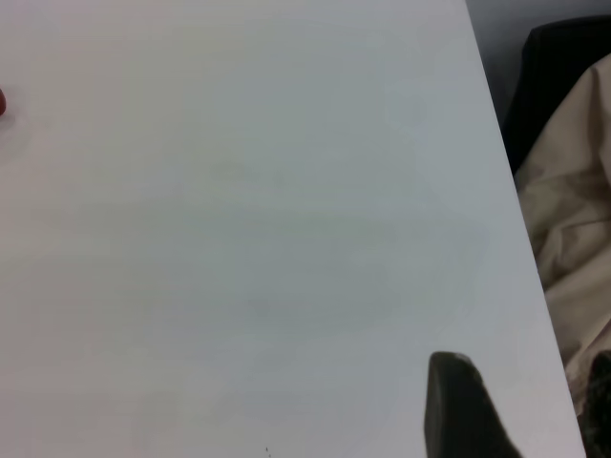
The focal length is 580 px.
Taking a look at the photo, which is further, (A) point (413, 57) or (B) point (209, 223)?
(A) point (413, 57)

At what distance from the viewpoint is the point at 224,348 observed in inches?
17.49

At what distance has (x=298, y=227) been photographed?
19.84 inches

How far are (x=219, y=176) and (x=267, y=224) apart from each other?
2.61 inches

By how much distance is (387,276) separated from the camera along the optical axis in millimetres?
487

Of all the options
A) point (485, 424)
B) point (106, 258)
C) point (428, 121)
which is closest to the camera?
point (485, 424)

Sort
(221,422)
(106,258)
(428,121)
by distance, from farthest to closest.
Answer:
(428,121) → (106,258) → (221,422)

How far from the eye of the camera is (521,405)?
44.0 centimetres

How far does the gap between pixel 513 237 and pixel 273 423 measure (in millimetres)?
265

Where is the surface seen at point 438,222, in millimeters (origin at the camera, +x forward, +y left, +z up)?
(518, -123, 10)

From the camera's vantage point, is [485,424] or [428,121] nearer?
[485,424]

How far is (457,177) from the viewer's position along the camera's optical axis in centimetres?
54.5

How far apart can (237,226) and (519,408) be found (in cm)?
26.5

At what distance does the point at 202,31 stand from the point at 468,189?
12.57 inches

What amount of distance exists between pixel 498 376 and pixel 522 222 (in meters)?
0.149

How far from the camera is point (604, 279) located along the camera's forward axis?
25.15 inches

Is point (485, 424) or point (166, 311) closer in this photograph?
point (485, 424)

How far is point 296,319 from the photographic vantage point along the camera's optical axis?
0.461 metres

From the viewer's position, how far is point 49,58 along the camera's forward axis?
1.900 ft

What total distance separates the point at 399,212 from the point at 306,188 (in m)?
0.086

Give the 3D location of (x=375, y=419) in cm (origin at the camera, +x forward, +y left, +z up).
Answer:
(42.6, -5.5, -13.6)

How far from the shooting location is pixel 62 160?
520mm

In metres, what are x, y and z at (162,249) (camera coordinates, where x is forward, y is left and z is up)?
(0.483, 0.114, -0.013)
